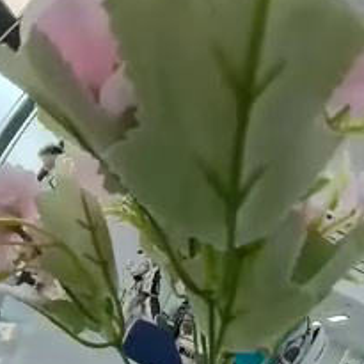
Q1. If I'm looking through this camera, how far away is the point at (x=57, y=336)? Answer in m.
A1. That's 0.719 m.

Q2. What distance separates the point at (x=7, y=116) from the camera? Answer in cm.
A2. It's about 331.4 cm away.

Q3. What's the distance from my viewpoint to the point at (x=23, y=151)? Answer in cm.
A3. About 363.1 cm from the camera.

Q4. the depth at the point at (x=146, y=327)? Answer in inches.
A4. It's about 48.2 in away.

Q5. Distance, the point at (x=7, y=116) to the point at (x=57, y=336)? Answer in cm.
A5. Just about 343.0 cm.

